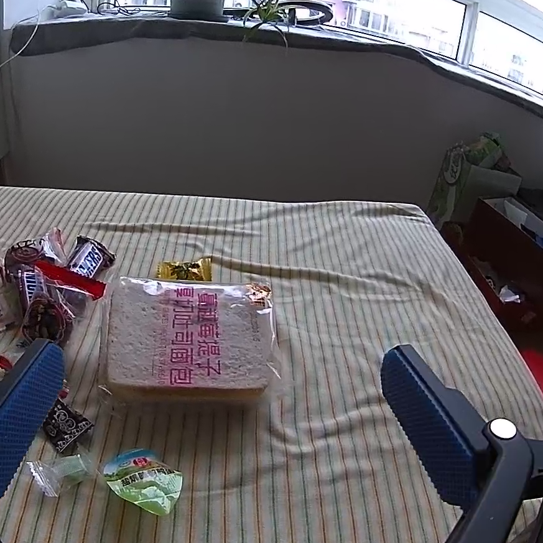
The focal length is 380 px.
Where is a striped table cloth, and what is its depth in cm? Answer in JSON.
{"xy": [309, 512], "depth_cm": 17.2}
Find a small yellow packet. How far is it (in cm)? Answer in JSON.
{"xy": [167, 267], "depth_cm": 34.1}
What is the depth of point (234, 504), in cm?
17.6
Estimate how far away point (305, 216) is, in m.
0.440
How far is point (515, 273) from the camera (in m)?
0.625
